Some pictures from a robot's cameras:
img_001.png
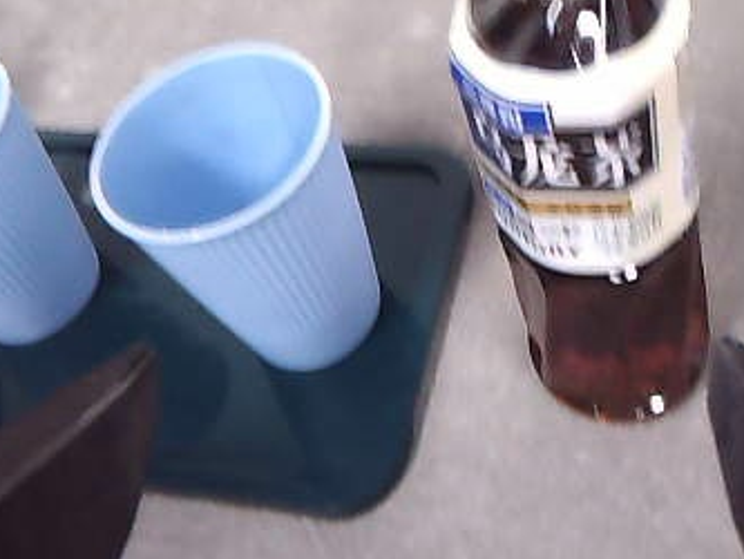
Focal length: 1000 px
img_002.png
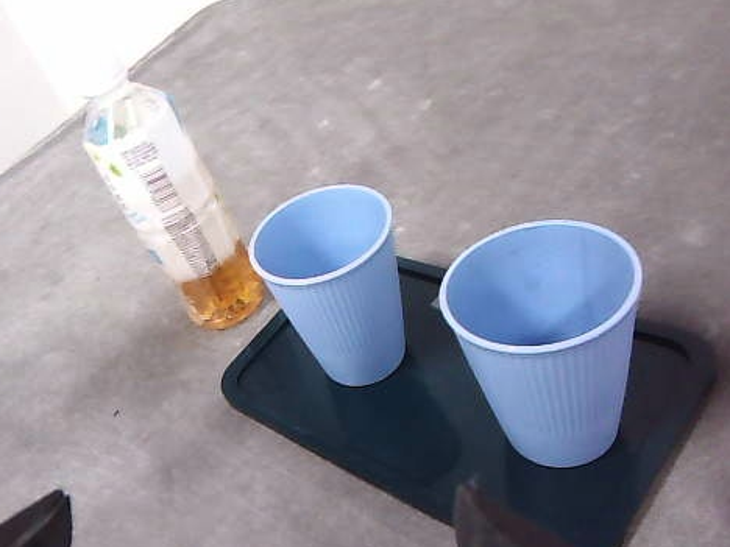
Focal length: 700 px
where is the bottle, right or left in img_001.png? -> right
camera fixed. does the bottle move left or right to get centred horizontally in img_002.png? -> right
